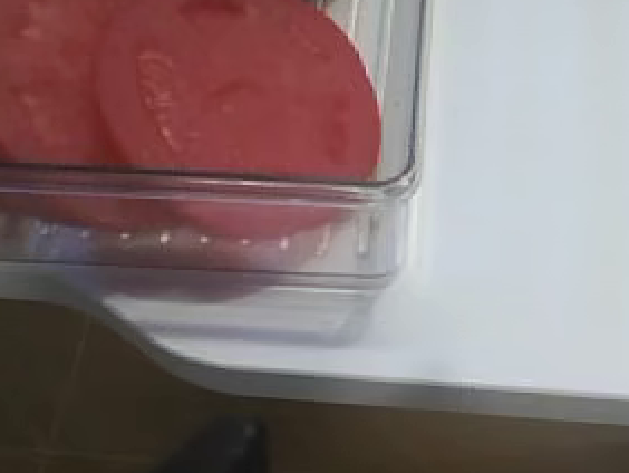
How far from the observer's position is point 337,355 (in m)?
0.29

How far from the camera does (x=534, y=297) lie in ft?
0.96

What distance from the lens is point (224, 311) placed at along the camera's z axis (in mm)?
300

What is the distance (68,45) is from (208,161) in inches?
1.82

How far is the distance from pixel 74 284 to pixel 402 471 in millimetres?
859

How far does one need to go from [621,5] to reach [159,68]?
6.00 inches

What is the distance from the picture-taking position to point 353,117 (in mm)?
313

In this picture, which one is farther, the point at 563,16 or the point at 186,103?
the point at 563,16

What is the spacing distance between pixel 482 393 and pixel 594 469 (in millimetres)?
876

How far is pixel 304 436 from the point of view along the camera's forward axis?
3.784 feet

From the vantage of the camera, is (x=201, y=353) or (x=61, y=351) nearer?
(x=201, y=353)

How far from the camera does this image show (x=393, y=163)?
0.32 meters

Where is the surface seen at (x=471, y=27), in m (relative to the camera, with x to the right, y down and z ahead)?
(0.050, -0.067, 0.349)

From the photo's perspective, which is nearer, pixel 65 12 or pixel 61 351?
pixel 65 12

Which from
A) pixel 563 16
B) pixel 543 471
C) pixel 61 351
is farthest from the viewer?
pixel 61 351

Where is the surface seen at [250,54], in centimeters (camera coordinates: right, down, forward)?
(-1.7, -5.1, 31.1)

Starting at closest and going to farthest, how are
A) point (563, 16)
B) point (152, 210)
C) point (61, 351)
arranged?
point (152, 210) < point (563, 16) < point (61, 351)

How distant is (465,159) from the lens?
0.32 metres

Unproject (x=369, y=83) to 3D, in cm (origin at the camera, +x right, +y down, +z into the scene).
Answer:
(1.6, -4.5, 32.0)

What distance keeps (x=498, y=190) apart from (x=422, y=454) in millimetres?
852

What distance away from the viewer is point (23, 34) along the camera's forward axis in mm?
290

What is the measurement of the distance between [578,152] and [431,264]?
59 mm

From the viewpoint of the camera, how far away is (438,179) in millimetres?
317
